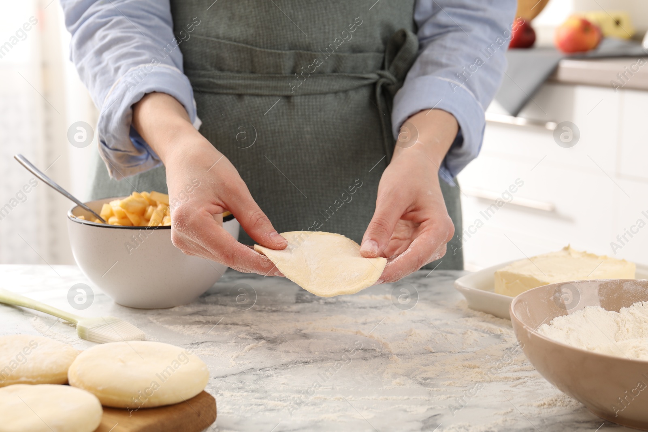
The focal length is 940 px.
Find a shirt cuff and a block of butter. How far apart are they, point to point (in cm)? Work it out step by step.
Shirt cuff: pixel (120, 116), depth ≈ 92.6 cm
Block of butter: pixel (559, 270), depth ≈ 92.1 cm
Offset in the image plane ≈ 45.8 cm
Depth offset = 92.6 - 92.1 = 0.5 cm
Distance = √(offset in the image plane² + depth offset²) = √(45.8² + 0.5²) = 45.8 cm
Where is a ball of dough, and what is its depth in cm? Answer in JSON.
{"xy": [139, 374], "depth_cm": 70.4}
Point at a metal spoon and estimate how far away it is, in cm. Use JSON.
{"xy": [52, 184], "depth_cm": 89.9}
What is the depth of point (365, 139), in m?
1.054
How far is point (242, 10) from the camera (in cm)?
101.0
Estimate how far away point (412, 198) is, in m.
0.864
